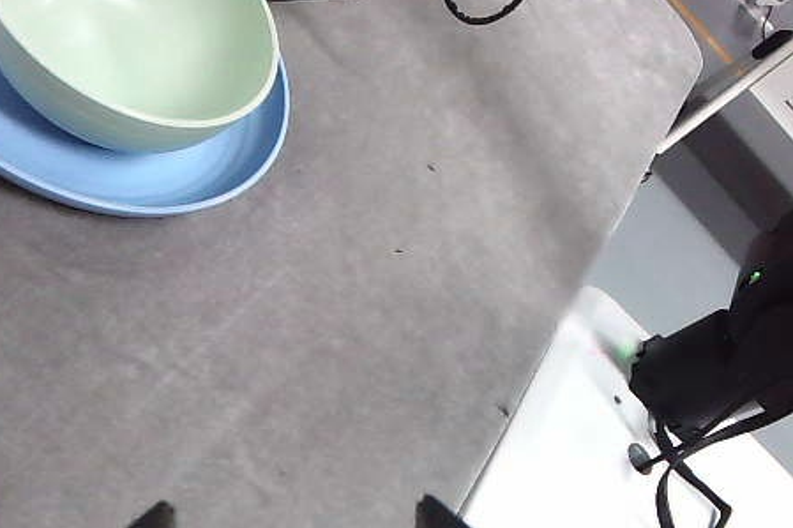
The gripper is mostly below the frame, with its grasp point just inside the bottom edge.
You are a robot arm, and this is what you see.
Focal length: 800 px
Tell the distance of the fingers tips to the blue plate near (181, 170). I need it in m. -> approx. 0.293 metres
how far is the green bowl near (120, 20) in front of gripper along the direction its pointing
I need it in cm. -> approx. 33.9 centimetres
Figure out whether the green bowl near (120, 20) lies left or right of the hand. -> left
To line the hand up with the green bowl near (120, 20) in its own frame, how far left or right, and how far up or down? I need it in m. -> 0.093 metres left; 0.076 metres up
